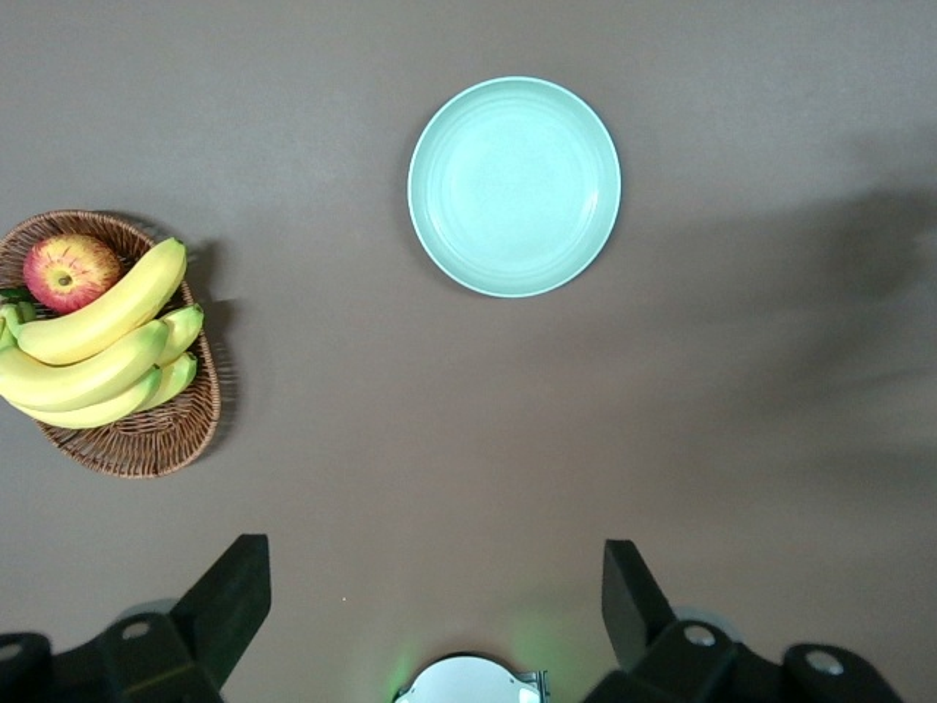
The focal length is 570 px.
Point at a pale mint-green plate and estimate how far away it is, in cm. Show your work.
Pixel: (516, 172)
Opposite edges: (515, 76), (515, 296)
Size in the image = 296 - 76 = 220 px
Actual size ≈ 19.9 cm
Depth = focal length × actual size / size in the image = 570 × 19.9 / 220 = 51.6 cm
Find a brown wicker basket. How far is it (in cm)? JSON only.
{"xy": [161, 440], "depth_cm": 60.8}
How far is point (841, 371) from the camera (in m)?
0.608
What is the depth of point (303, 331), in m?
0.591
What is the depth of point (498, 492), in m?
0.646
